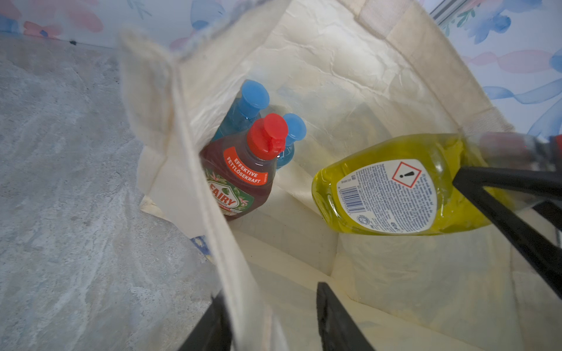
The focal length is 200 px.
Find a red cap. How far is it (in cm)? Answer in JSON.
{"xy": [268, 132], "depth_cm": 14.2}
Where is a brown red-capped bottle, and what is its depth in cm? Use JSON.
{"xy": [238, 158], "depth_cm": 16.9}
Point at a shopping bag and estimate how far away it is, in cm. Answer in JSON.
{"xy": [358, 65], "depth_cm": 19.5}
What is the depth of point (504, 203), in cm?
12.8
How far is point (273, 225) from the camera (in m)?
0.346
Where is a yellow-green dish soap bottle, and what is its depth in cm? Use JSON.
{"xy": [387, 192], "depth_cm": 17.7}
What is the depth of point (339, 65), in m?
0.194
